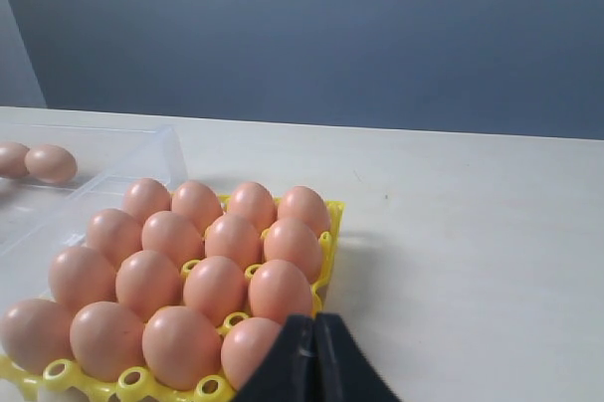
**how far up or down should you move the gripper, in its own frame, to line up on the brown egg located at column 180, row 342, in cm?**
Move the gripper 8.3 cm down.

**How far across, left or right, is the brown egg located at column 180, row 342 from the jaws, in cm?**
It's 7.1 cm left.

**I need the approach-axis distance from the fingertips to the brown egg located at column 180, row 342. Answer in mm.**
It's 124 mm.

